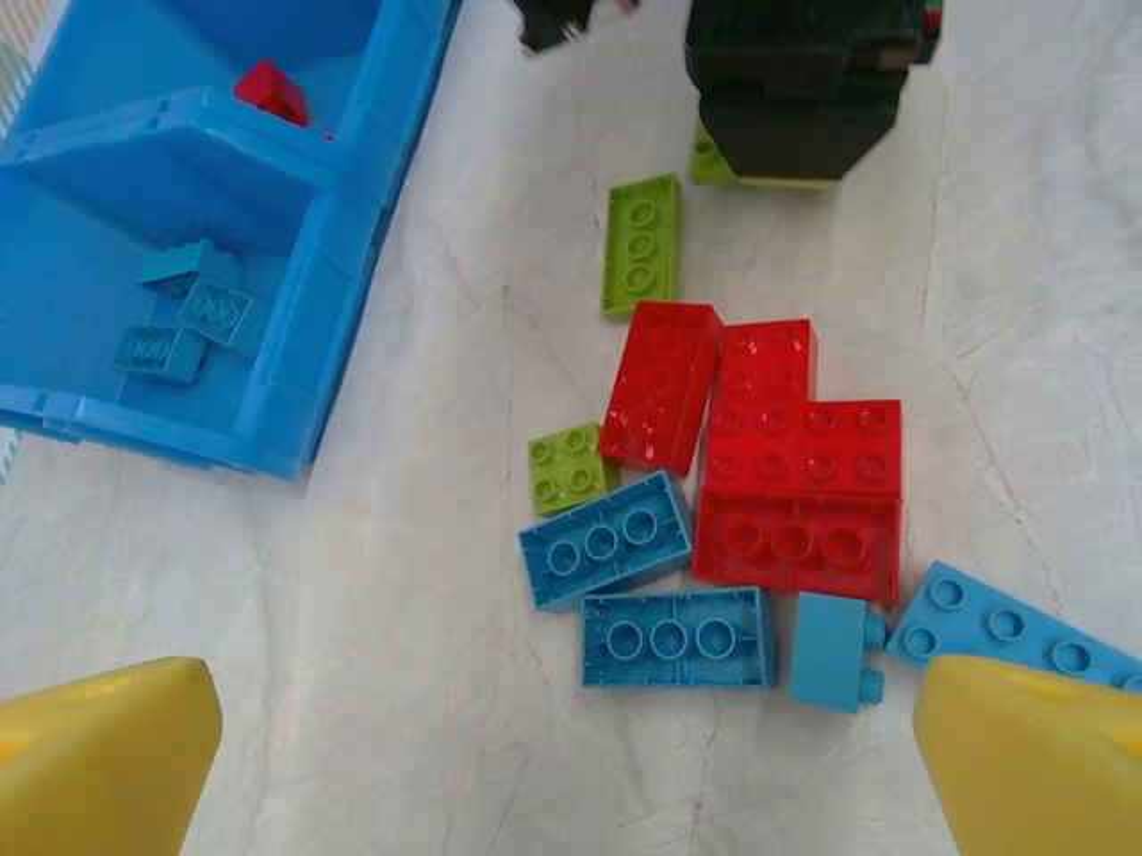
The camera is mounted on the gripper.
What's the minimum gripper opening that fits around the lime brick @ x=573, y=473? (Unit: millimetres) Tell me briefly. Roughly 29 millimeters.
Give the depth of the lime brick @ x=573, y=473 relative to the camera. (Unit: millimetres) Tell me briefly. 269 millimeters.
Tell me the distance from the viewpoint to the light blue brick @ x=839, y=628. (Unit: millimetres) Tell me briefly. It's 202 millimeters away.
